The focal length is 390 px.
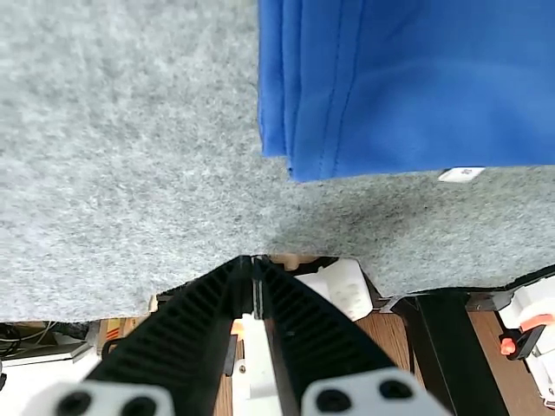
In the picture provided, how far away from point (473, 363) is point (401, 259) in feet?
0.27

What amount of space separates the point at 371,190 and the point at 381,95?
0.06 m

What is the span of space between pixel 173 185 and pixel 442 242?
150 millimetres

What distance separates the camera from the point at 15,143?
0.14 metres

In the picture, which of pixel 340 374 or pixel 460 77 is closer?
pixel 340 374

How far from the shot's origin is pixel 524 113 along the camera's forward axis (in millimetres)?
139

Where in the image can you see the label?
[460, 173]

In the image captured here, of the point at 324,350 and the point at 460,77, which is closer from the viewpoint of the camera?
the point at 324,350

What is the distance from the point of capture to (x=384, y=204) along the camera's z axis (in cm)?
18.8

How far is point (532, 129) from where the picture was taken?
144 mm

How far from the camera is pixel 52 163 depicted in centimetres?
14.9

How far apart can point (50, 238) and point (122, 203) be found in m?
0.05

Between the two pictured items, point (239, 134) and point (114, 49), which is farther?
point (239, 134)

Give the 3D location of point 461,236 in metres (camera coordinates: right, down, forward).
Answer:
(0.107, 0.018, 0.218)

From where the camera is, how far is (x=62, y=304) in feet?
0.81

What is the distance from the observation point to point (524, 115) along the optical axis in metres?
0.14

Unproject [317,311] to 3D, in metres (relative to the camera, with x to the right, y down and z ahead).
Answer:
(0.013, 0.028, 0.101)

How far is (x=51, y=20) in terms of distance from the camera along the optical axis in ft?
0.35
